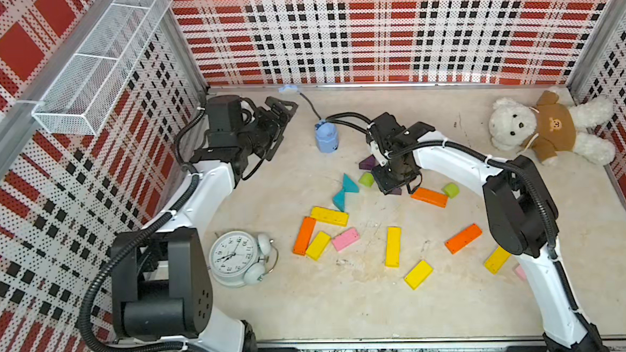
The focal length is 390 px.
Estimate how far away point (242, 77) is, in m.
1.265
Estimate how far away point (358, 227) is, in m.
0.938
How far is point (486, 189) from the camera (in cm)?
57.3
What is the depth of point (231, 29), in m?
1.114
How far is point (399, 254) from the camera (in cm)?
89.1
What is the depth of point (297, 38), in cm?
114.9
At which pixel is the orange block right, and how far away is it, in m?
(457, 241), 0.908 m
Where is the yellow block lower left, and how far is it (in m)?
(321, 241), 0.909 m
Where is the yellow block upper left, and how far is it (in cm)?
(336, 218), 94.2 cm
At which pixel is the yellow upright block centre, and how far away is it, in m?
(394, 258), 0.882 m
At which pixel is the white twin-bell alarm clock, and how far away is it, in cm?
(240, 260), 84.7 cm
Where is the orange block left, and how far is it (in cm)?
(307, 227), 93.5 cm
